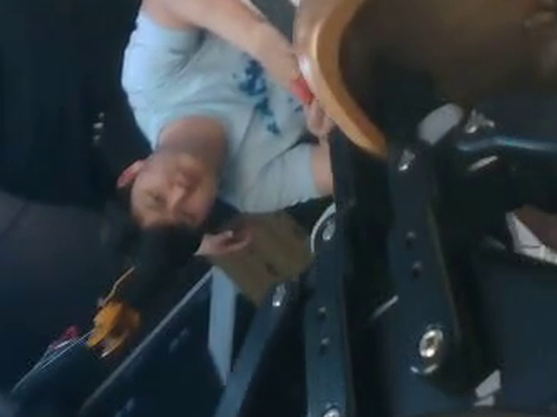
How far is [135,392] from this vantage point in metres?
4.34

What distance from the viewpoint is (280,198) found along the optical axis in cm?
206.3

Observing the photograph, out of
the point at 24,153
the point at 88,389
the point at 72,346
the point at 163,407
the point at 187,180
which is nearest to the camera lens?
the point at 187,180

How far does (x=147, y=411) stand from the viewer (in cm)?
404.9

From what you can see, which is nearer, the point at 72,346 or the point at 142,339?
the point at 72,346

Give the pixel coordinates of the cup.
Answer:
(433, 12)

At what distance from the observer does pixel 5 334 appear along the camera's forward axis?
4609 mm

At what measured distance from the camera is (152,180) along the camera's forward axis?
187.6 cm

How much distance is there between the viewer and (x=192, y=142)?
75.99 inches

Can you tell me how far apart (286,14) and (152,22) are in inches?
17.69

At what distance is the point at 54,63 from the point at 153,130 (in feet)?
1.08

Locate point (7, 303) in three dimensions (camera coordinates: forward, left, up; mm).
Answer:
(4604, 1239, -434)

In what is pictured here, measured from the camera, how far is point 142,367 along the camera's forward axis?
4562 mm

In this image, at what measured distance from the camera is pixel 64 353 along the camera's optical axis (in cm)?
340.6

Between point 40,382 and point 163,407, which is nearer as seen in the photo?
point 40,382

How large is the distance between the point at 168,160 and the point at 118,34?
1.579 feet

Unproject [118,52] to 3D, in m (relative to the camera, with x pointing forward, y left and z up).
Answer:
(2.253, 0.352, 0.343)

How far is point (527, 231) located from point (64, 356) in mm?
2348
